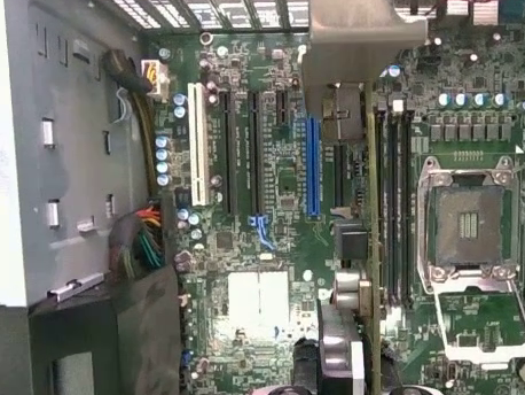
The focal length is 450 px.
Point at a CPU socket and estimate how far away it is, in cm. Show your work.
Location: (467, 206)
Endpoints: (467, 169), (467, 287)
Size in the image = 287 − 169 = 118 px
Actual size ≈ 8.7 cm
Depth = focal length × actual size / size in the image = 450 × 8.7 / 118 = 33.2 cm
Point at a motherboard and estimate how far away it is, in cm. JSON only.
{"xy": [483, 117], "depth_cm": 33.2}
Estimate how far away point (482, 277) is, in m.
0.34
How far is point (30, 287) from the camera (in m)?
0.20
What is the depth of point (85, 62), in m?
0.25
